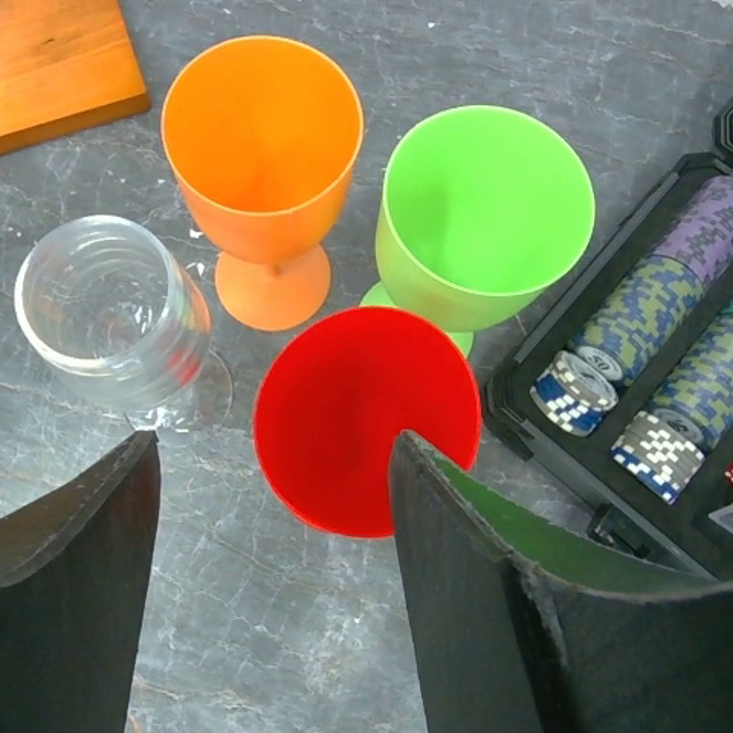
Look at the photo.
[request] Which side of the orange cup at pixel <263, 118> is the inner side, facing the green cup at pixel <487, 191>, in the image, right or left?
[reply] right
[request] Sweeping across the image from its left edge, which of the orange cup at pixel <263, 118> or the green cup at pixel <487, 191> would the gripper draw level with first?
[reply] the orange cup
